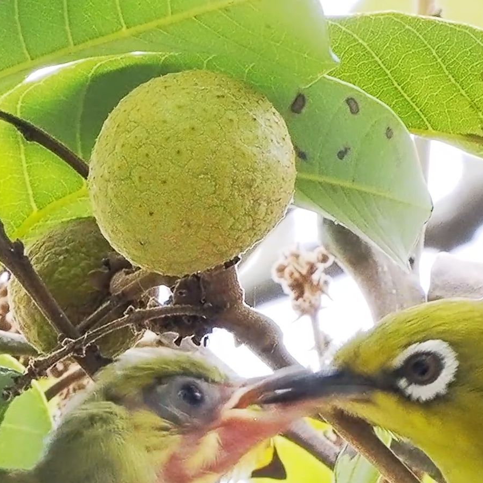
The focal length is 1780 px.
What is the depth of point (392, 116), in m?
0.20
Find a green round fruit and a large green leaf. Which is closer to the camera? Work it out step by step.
Green round fruit: pixel (189, 171), depth ≈ 18.0 cm
Large green leaf: pixel (89, 89), depth ≈ 20.4 cm
Comparison: 18.0 < 20.4
Answer: green round fruit
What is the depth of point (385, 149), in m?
0.20
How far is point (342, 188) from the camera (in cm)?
20.7
